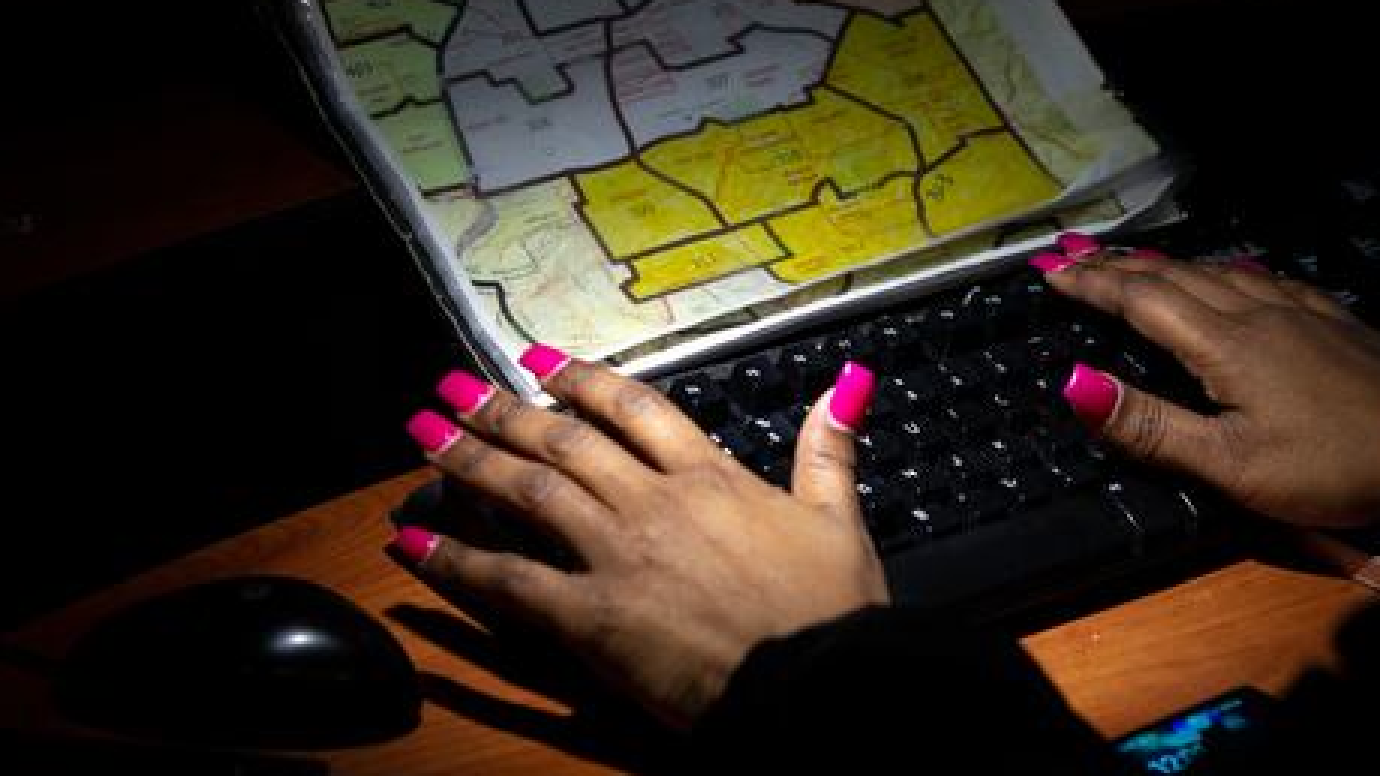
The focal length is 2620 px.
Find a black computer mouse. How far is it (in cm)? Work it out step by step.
Position in the image: (245, 669)
Endpoints: (64, 663), (416, 675)
Apparent size = sqrt((416 - 64)^2 + (675 - 663)^2) = 352 px
Physical size: about 10.6 cm
Distance = focal length * physical size / apparent size = 2620 * 10.6 / 352 = 78.9 cm
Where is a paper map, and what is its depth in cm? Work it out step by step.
Position in the image: (702, 67)
Endpoints: (317, 73), (1086, 55)
Apparent size = sqrt((1086 - 317)^2 + (73 - 55)^2) = 769 px
Physical size: about 29.1 cm
Distance = focal length * physical size / apparent size = 2620 * 29.1 / 769 = 99.1 cm
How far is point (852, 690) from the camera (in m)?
0.755
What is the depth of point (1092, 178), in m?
0.995
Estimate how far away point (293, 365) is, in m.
0.991
